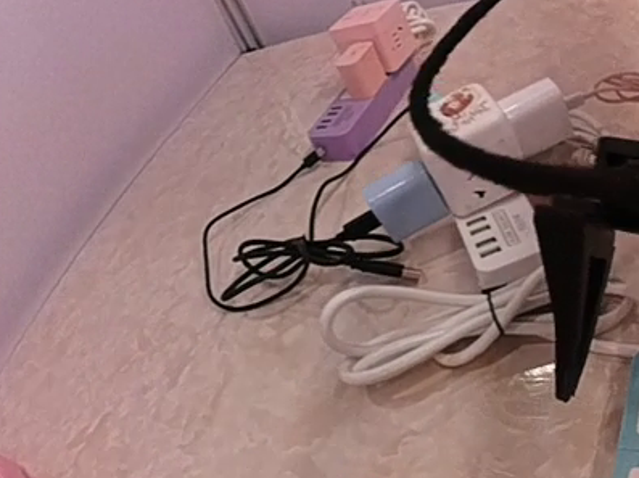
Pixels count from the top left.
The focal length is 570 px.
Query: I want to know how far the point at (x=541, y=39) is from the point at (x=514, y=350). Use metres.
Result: 0.391
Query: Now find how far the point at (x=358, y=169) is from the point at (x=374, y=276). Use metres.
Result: 0.139
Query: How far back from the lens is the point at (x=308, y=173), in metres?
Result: 0.545
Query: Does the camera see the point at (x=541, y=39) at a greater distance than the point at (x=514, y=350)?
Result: yes
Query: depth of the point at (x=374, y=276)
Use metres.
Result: 0.403
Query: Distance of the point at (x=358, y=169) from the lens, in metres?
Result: 0.510
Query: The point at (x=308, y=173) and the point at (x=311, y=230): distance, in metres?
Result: 0.093
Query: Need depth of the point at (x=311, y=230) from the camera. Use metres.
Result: 0.472
